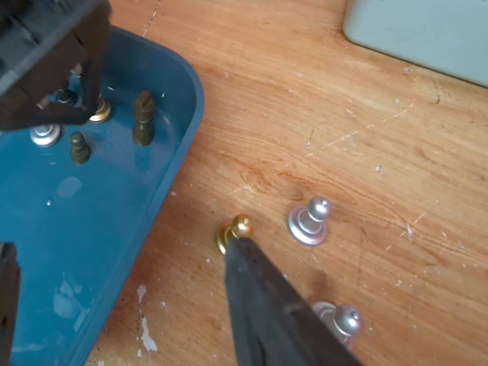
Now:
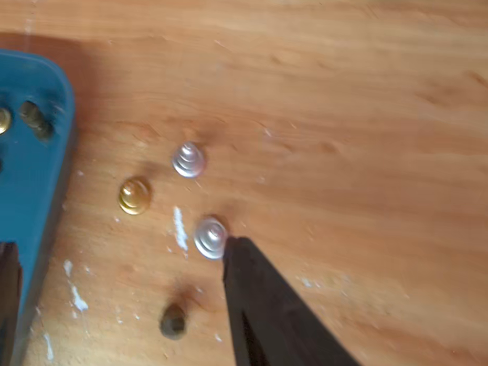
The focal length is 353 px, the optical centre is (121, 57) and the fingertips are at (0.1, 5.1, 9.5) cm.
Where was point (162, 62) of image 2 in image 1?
[283, 112]
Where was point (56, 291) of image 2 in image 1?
[122, 315]
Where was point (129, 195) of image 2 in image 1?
[226, 238]
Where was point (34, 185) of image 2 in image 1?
[123, 185]
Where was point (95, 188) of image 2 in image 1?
[187, 215]
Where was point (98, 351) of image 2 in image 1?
out of view
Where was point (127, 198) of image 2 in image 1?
[223, 240]
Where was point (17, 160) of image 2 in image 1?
[108, 154]
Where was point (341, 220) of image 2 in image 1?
out of view
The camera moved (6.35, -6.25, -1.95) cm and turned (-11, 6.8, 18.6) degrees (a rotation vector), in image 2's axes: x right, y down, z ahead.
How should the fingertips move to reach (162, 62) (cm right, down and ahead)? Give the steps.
Match in image 1: (283, 112)
Lens distortion: small
Corrected for the turn = (283, 112) rotated by (11, -6.8, -18.6) degrees = (233, -2)
Shift in x = 233 − 162 = 71 px
Pixels from centre = 233 − 121 = 112 px
Depth = (focal length × move right − pixels from centre × move ahead) ÷ shift = (353 × 6.35 − 112 × (-1.95)) ÷ 71 = (2241.55 − (-218.4)) ÷ 71 = 2459.95 ÷ 71 = 34.6 cm
Right of the camera = (x − centre x) × depth ÷ focal length = (162 − 121) × 34.6 ÷ 353 = 4.0 cm
Down from the camera = (y − centre y) × depth ÷ focal length = (62 − 57) × 34.6 ÷ 353 = 0.5 cm
From the fingertips = (right, down, depth) − fingertips = (4.0, 0.5, 34.6) − (0.1, 5.1, 9.5) = (3.9, -4.6, 25.1) cm
If I closed now, would that point be between the fingertips? no
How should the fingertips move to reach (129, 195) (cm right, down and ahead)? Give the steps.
Match in image 1: (226, 238)
Lens distortion: small
Corrected for the turn = (226, 238) rotated by (11, -6.8, -18.6) degrees = (214, 124)
Shift in x = 214 − 129 = 85 px
Pixels from centre = 214 − 121 = 93 px
Depth = (focal length × move right − pixels from centre × move ahead) ÷ shift = (353 × 6.35 − 93 × (-1.95)) ÷ 85 = (2241.55 − (-181.35)) ÷ 85 = 2422.9 ÷ 85 = 28.5 cm
Right of the camera ≈ 0.6 cm
Down from the camera ≈ 10.4 cm
From the fingertips = (right, down, depth) − fingertips = (0.6, 10.4, 28.5) − (0.1, 5.1, 9.5) = (0.5, 5.3, 19.0) cm
If I closed now, would that point be between the fingertips? no
